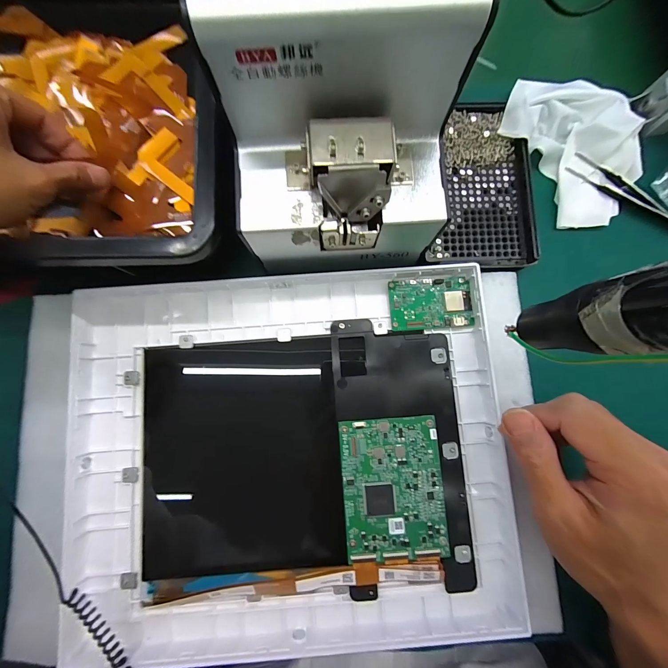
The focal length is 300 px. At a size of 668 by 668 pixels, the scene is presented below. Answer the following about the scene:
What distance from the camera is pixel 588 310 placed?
123 mm

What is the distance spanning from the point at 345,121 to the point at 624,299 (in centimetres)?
14.9

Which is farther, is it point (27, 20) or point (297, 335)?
point (27, 20)

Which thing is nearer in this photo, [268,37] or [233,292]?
[268,37]

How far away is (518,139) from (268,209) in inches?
8.77

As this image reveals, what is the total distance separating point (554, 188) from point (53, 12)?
1.757 feet

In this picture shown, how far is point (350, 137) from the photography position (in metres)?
0.158

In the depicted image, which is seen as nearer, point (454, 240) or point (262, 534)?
point (454, 240)

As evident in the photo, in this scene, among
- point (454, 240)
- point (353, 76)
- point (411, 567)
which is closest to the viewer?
point (353, 76)

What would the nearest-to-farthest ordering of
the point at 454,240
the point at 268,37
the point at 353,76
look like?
the point at 268,37 → the point at 353,76 → the point at 454,240

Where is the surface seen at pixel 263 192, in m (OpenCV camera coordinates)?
(-0.042, -0.084, 0.178)

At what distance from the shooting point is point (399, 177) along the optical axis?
0.176 meters

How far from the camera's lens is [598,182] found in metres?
0.264

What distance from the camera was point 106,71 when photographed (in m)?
0.255

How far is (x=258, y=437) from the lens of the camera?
0.434 m

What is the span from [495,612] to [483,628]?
1.5 cm

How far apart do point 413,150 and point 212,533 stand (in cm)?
41.6

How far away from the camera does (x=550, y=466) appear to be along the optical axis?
0.557 ft

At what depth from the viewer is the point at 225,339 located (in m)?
0.236

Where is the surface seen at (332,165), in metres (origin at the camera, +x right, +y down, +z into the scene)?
(-0.001, -0.088, 0.157)

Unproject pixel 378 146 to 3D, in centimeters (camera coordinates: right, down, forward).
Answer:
(2.3, -9.8, 15.8)

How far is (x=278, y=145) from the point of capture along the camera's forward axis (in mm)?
181

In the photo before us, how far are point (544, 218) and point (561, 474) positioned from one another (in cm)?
21.3
